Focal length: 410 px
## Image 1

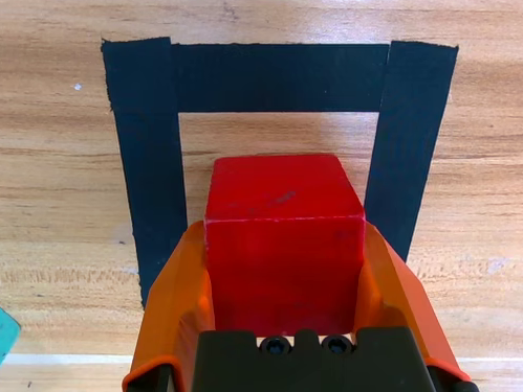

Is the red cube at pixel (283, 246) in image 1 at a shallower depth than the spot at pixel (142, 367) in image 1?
No
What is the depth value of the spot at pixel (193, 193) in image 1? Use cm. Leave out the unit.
14.1
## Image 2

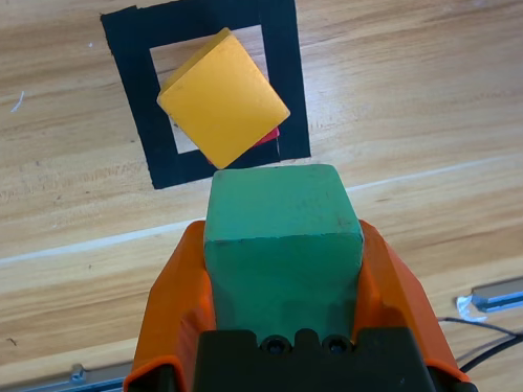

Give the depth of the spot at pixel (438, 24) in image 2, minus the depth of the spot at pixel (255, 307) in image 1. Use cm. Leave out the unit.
12.4
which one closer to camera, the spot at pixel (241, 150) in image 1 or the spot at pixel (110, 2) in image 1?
spot at pixel (110, 2) in image 1
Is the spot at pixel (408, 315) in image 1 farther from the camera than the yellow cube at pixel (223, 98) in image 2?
No
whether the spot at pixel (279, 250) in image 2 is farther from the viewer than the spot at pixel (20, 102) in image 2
No
